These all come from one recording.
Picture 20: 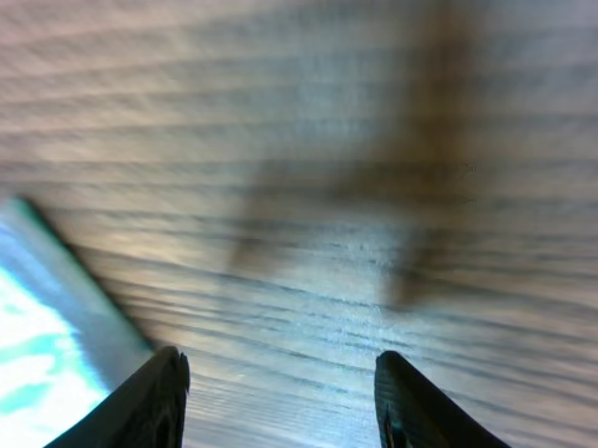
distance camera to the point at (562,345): 0.10 m
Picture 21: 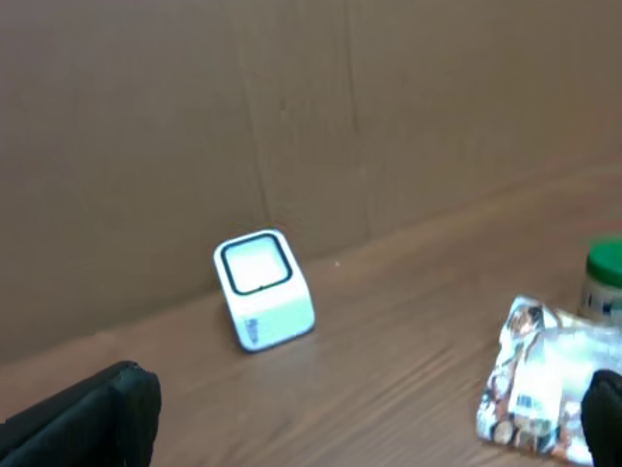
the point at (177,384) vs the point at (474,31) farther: The point at (474,31)
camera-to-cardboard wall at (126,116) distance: 0.54 m
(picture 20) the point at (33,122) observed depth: 0.11 m
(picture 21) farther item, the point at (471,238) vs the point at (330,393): The point at (471,238)
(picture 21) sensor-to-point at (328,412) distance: 0.44 m
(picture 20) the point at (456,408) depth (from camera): 0.07 m
